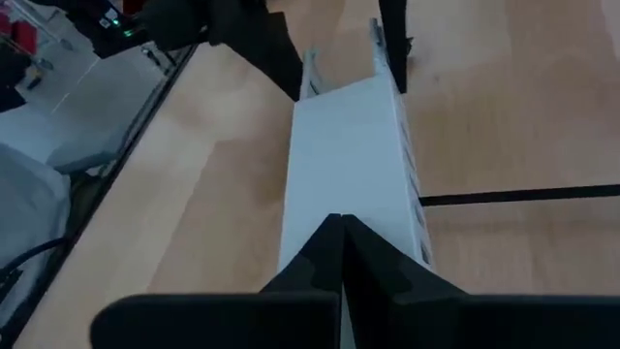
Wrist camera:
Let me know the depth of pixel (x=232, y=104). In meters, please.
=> 0.261m
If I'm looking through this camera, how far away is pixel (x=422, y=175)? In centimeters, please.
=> 15.6cm
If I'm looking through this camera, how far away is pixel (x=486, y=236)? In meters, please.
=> 0.130m
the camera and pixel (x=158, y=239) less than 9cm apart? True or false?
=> false
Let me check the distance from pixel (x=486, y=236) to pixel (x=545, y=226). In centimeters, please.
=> 2.1cm
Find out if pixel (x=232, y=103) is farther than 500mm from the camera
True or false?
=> false
